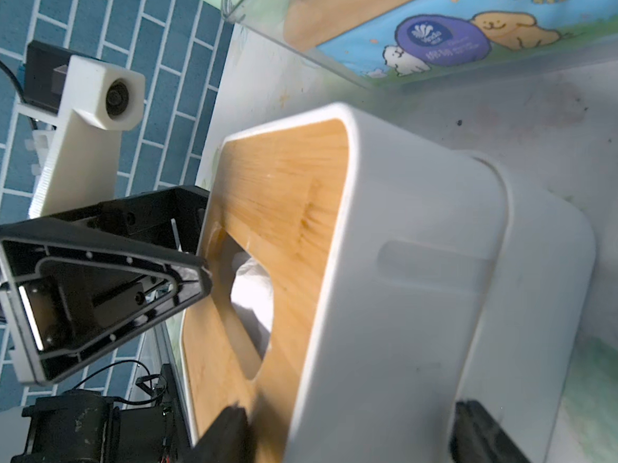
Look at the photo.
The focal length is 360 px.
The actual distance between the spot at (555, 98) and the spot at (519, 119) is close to 1.5 cm.
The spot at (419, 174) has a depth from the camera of 7.5 cm.
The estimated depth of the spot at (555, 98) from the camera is 13.2 cm.
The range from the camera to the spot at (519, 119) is 14.4 cm.
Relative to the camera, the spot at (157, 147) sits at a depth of 66.7 cm.
